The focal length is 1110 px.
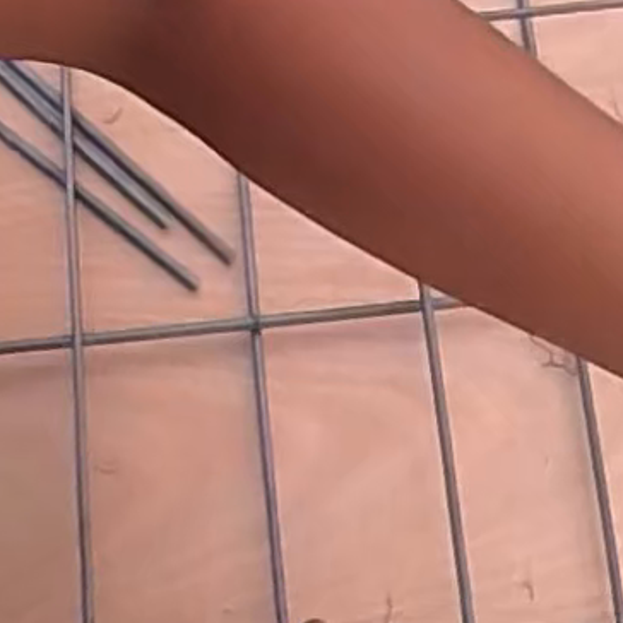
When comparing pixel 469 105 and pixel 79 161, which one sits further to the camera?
pixel 79 161

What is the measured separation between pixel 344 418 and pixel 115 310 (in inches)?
6.24

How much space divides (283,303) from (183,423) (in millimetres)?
98

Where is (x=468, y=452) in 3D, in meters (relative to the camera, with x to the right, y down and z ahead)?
(0.099, 0.089, 0.696)

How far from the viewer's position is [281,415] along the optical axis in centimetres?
69.3

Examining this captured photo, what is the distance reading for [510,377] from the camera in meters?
0.695

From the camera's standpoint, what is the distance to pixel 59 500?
0.693 m

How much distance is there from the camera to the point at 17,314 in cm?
70.5

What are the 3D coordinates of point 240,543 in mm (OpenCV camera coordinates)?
(-44, 144, 691)

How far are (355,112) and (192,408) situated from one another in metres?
0.423

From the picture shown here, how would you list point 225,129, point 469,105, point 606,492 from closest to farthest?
point 469,105 → point 225,129 → point 606,492

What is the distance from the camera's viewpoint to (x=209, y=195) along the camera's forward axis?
73.1 centimetres

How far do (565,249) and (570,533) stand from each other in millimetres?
431

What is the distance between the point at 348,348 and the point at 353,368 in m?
0.013

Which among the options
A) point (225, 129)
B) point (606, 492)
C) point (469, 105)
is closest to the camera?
point (469, 105)

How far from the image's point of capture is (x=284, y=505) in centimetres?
69.0

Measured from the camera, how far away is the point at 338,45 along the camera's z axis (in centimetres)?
30.2

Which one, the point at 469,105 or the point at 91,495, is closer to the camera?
the point at 469,105

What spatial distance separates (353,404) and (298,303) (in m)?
0.073

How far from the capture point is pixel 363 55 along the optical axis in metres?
0.301

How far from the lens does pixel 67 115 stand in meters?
0.739

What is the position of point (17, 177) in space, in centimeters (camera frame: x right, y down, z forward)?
(-19.1, -8.7, 73.0)

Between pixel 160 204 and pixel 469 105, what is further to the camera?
pixel 160 204
